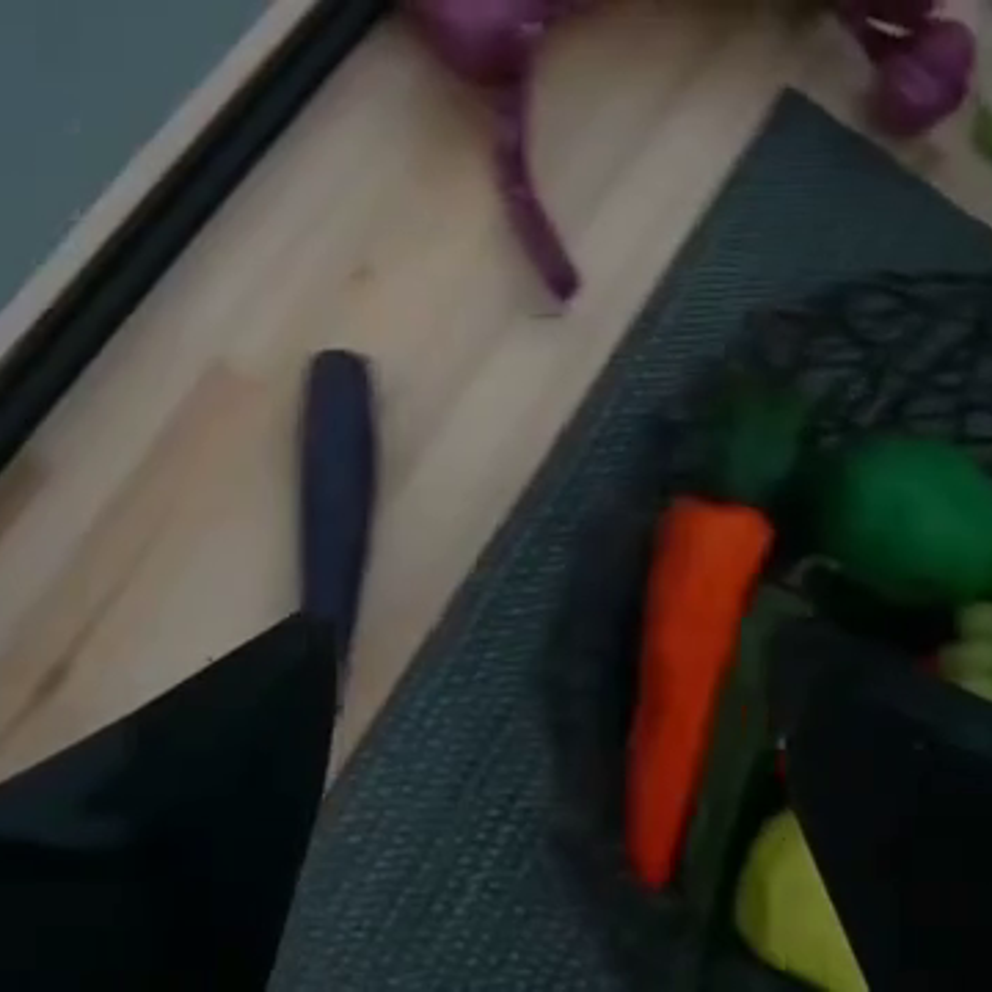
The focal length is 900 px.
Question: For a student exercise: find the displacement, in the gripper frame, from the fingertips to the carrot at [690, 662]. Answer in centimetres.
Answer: 6.5 cm right, then 11.0 cm down, then 19.1 cm forward

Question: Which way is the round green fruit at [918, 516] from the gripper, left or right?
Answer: right

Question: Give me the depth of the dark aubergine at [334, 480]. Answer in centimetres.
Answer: 33.7 cm

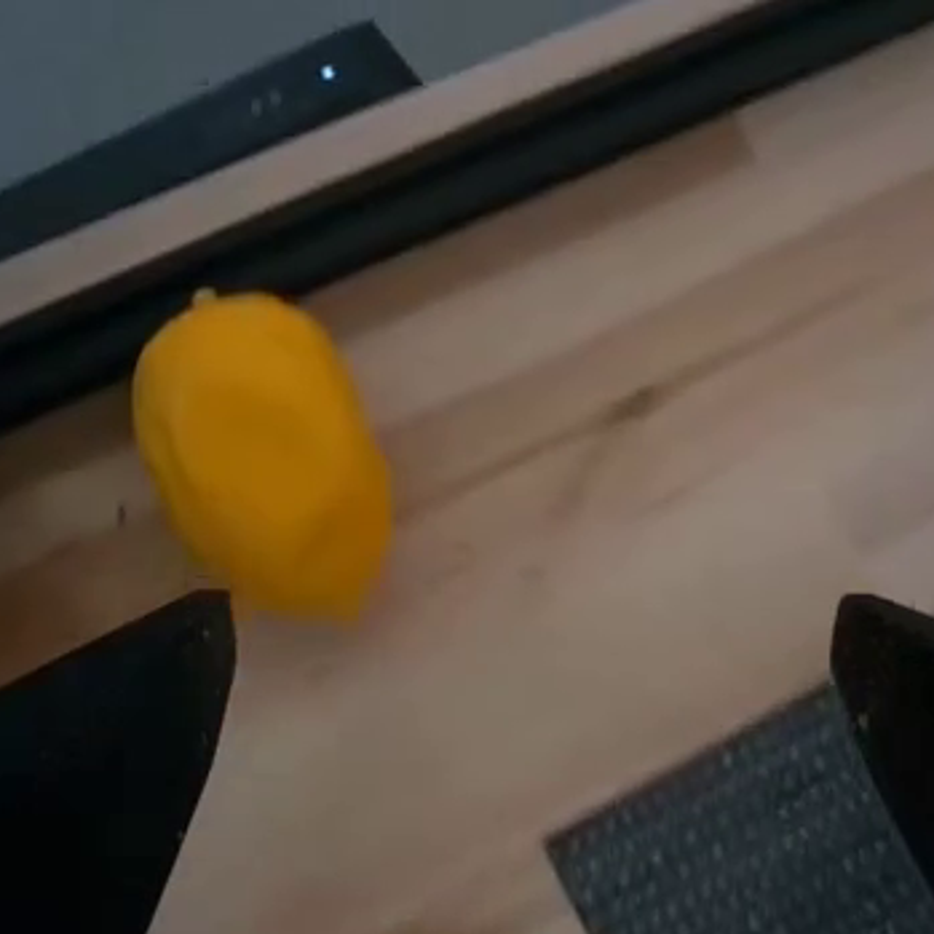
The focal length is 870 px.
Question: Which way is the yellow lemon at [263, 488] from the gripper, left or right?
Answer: left

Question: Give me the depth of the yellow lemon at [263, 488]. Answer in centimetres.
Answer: 18.5 cm

